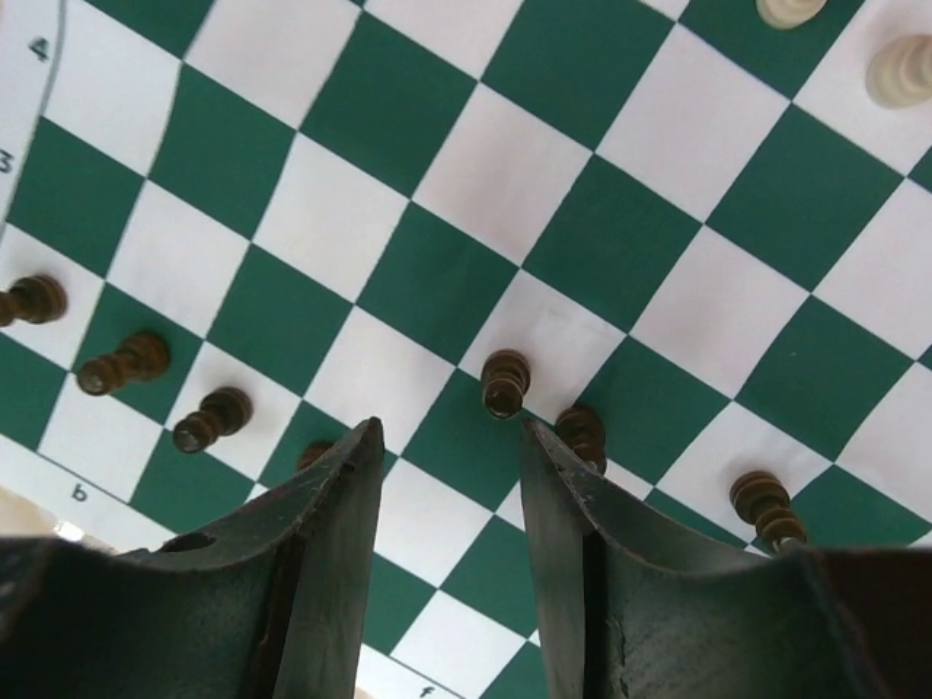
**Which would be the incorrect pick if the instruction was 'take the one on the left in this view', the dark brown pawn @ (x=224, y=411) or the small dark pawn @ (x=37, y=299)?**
The dark brown pawn

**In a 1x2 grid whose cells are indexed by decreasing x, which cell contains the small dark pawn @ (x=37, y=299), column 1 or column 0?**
Column 1

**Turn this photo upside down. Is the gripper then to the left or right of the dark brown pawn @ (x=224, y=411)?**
Left

